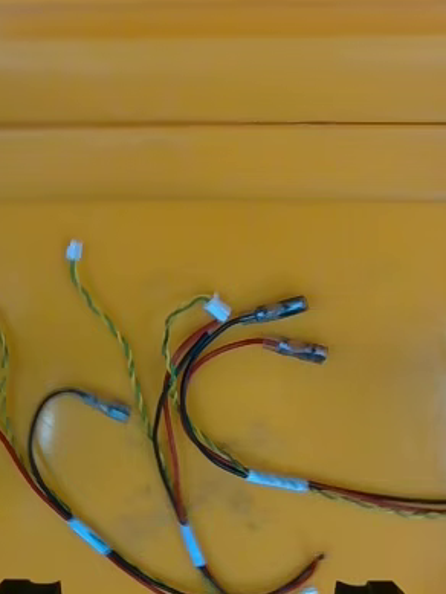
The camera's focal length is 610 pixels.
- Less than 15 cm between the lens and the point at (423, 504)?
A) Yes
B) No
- B)
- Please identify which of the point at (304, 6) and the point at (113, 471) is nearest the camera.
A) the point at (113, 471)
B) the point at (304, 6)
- B)
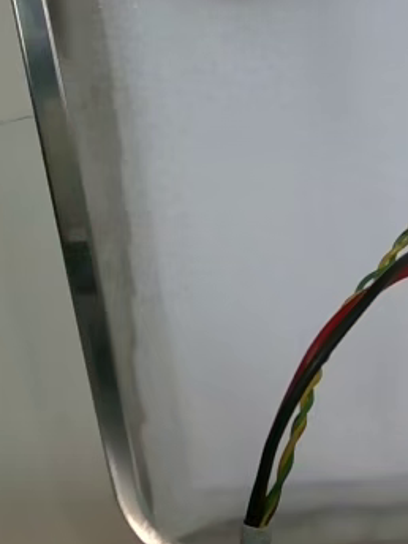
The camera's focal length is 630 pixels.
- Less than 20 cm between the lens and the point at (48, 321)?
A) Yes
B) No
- B)
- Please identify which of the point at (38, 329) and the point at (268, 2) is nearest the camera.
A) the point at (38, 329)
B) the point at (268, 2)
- B)
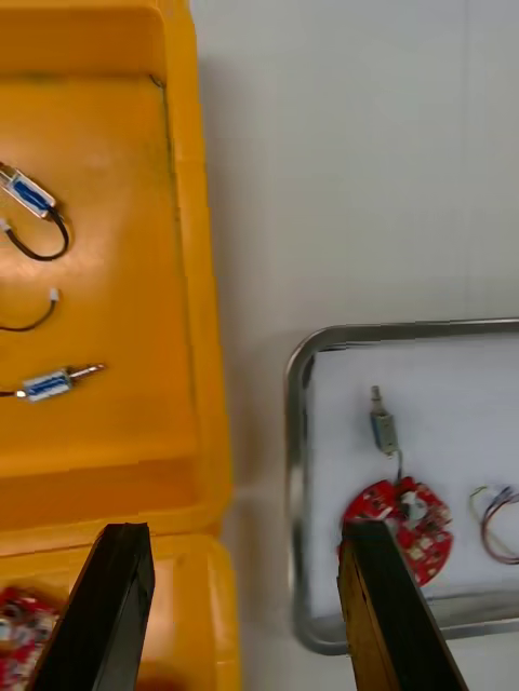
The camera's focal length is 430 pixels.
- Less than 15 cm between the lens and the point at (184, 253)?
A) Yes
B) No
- B)
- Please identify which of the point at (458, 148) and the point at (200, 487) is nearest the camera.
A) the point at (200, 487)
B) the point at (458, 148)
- A)
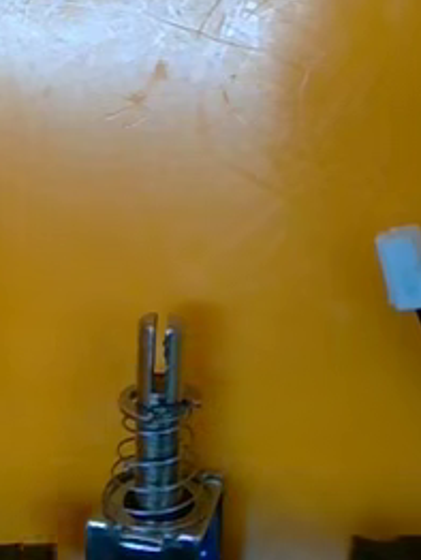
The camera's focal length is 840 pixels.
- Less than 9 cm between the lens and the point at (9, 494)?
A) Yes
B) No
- B)
